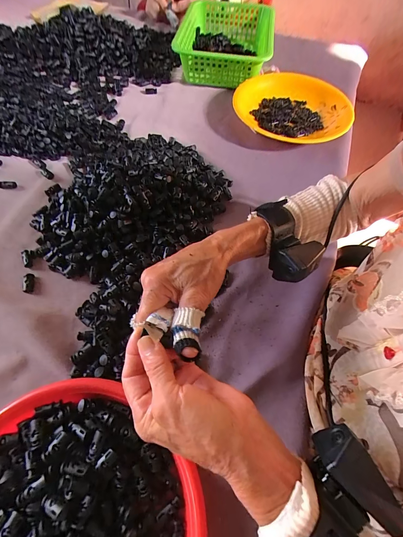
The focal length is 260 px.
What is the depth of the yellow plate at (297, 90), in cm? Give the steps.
Endpoints: (232, 95), (354, 117)
Actual size ≈ 27.0 cm
Size in pixels = √((354 - 232)² + (117 - 95)²) = 124 px
Depth = focal length · actual size / size in pixels = 260 · 27.0 / 124 = 56.6 cm
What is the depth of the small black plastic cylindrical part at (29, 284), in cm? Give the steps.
Endpoints: (30, 273), (27, 293)
Actual size ≈ 2.9 cm
Size in pixels = √((30 - 27)² + (293 - 273)²) = 20 px
Depth = focal length · actual size / size in pixels = 260 · 2.9 / 20 = 37.7 cm
